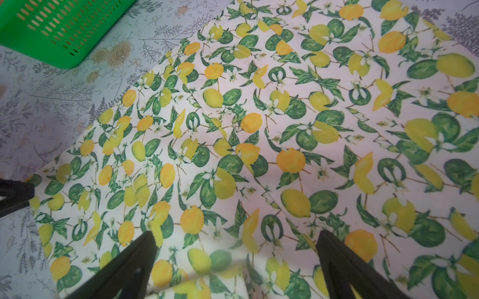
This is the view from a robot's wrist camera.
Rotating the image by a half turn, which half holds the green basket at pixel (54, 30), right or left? right
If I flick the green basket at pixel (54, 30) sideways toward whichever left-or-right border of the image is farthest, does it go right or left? right
